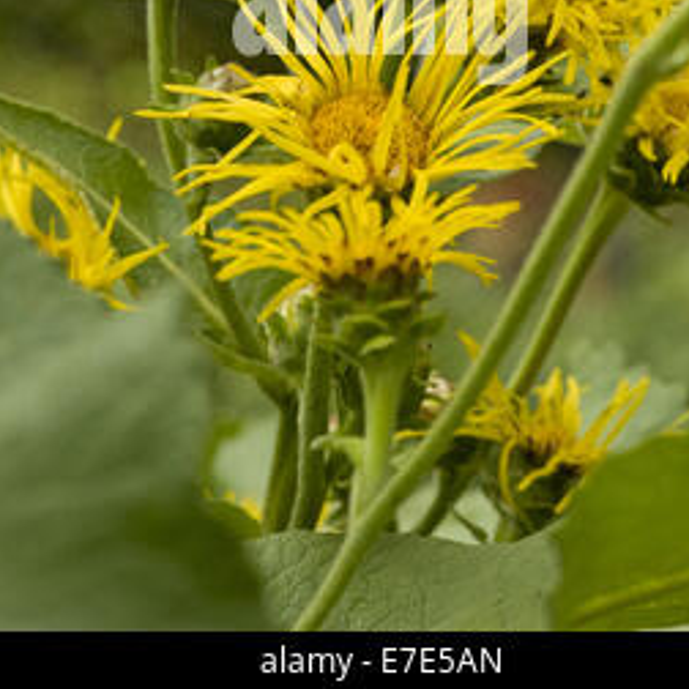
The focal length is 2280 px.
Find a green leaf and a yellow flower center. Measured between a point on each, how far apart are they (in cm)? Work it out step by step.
Green leaf: at (414, 583), depth ≈ 40.9 cm
Yellow flower center: at (367, 132), depth ≈ 42.7 cm
Gap in the image plane ≈ 8.1 cm
Depth gap = 42.7 − 40.9 = 1.8 cm
Total distance = √(gap in the image plane² + depth gap²) = √(8.1² + 1.8²) = 8.3 cm
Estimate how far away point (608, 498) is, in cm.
36.8
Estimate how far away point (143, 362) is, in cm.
34.0
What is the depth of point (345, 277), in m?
0.411
